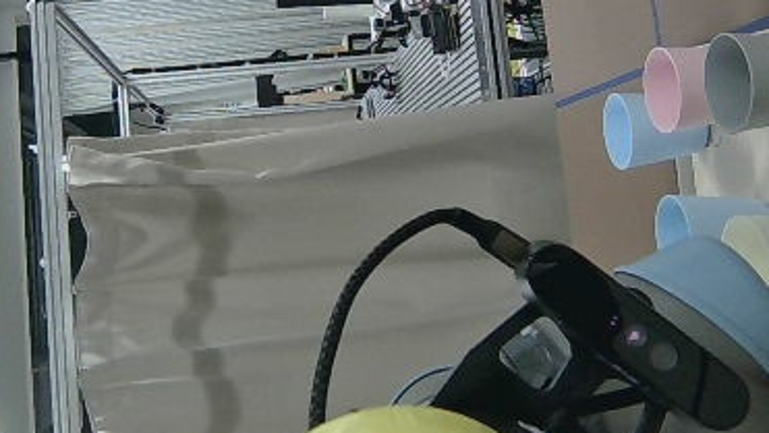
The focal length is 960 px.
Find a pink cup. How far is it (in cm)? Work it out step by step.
Location: (676, 69)
Opposite edges: (675, 49), (677, 130)
Apparent span = sqrt((677 - 675)^2 + (130 - 49)^2) = 81 px
Actual span: about 6.9 cm
Distance from the camera = focal length * actual span / apparent span = 960 * 6.9 / 81 = 81.8 cm
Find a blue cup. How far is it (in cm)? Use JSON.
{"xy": [680, 214], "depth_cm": 83.6}
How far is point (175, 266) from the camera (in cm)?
195.9
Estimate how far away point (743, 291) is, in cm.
49.1
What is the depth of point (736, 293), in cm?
48.9
